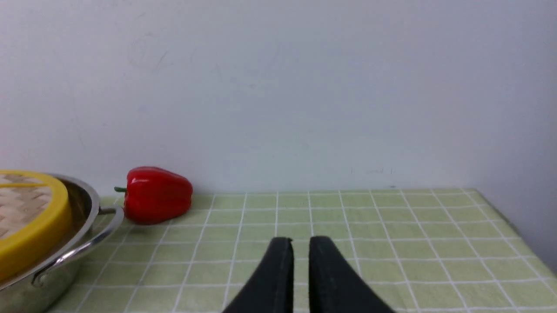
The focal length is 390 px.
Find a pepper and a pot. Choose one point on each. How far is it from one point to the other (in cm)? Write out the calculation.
Pepper: pixel (156, 200), depth ≈ 52.2 cm
Pot: pixel (83, 204), depth ≈ 45.2 cm
Offset in the image plane ≈ 6.1 cm
Depth offset = 52.2 - 45.2 = 7.0 cm
Straight-line distance = √(offset in the image plane² + depth offset²) = √(6.1² + 7.0²) = 9.3 cm
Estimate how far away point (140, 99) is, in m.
0.54
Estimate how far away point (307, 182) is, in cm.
60.3
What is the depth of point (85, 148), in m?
0.57
